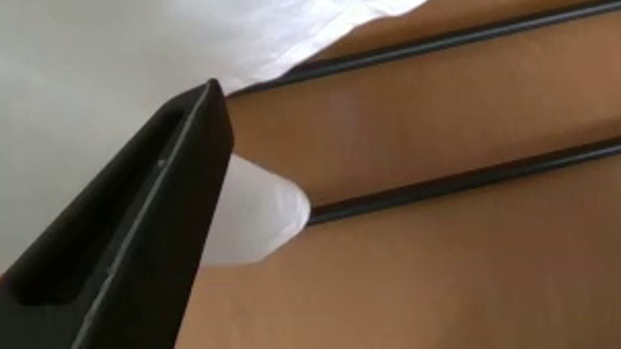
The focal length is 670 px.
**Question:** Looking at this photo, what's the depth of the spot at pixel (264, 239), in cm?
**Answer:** 40 centimeters.

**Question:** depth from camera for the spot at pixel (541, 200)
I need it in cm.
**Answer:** 71 centimeters.

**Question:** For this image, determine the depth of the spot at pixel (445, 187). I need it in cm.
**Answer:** 72 centimeters.

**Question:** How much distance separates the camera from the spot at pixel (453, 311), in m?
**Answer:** 0.71 meters.

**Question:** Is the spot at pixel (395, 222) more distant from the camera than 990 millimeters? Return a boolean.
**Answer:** False

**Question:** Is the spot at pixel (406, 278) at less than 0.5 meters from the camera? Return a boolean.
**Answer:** False

